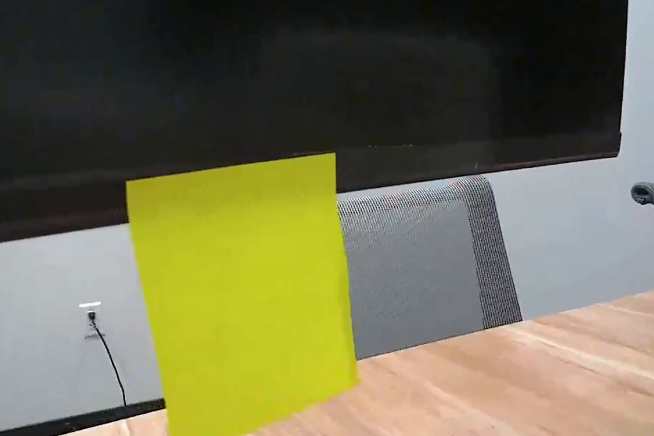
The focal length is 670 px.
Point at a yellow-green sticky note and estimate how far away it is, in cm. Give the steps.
Location: (238, 247)
Opposite edges: (228, 167), (264, 424)
Apparent size = sqrt((264 - 228)^2 + (424 - 167)^2) = 260 px
Real size ≈ 7.6 cm
Depth = focal length * real size / apparent size = 670 * 7.6 / 260 = 19.6 cm
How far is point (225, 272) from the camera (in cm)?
19.0
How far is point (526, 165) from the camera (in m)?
0.306
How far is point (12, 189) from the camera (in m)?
0.148
